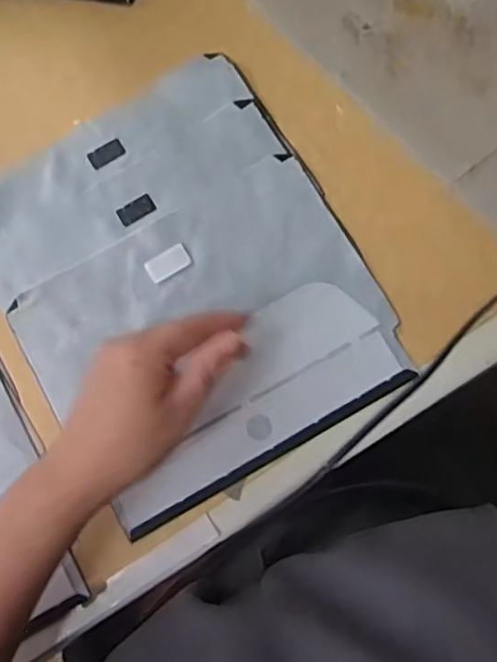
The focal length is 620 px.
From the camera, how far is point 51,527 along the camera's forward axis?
0.33 meters

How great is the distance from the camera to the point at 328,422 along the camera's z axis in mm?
446

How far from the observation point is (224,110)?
1.607ft

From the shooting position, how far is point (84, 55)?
0.51 m

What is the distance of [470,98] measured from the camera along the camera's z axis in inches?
19.36

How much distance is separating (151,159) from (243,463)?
0.24 metres

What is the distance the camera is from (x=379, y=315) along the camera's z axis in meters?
0.46

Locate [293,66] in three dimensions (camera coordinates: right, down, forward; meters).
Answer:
(0.036, -0.212, 0.501)

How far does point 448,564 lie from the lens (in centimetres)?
31.7

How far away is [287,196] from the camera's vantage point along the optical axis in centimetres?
47.5

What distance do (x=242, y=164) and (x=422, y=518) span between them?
0.934 ft

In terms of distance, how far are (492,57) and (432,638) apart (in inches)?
16.98

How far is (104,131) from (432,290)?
0.938 ft

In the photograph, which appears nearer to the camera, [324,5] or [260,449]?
[260,449]

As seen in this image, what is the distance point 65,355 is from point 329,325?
195mm

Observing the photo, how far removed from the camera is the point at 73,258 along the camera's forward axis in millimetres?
472

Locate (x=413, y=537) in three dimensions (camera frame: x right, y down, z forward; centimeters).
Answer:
(8.9, 11.2, 34.4)

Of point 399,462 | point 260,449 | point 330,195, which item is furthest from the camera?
point 399,462

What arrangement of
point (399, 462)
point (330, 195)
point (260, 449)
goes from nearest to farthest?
point (260, 449), point (330, 195), point (399, 462)

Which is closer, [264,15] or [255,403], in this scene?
[255,403]

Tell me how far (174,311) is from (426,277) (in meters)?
0.19

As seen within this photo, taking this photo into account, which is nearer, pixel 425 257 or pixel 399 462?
pixel 425 257

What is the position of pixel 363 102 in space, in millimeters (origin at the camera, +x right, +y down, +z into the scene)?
(90, -178, 490)
